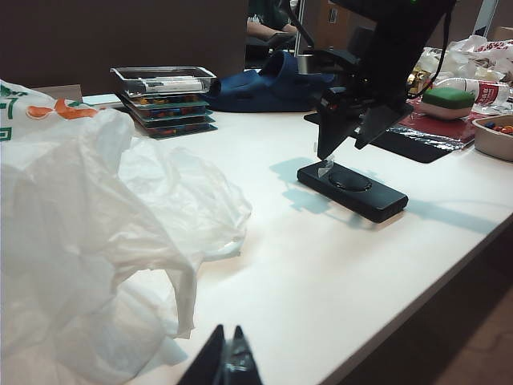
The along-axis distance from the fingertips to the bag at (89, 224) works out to 102 mm.
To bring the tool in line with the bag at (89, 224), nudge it left.
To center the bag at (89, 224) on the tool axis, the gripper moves 88 mm left and 34 mm down.
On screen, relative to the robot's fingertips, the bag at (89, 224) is higher.
